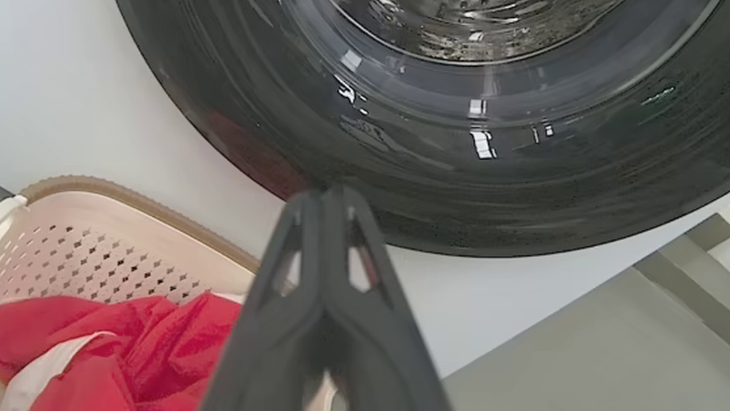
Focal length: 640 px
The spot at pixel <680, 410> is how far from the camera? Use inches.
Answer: 46.3in.
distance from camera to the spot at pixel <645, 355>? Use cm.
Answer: 119.9cm.
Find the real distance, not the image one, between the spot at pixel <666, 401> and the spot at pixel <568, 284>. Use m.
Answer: 0.749m.
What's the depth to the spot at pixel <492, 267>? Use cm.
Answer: 53.4cm.
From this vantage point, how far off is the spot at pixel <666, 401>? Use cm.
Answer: 115.7cm.
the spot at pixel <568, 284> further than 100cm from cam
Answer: No.
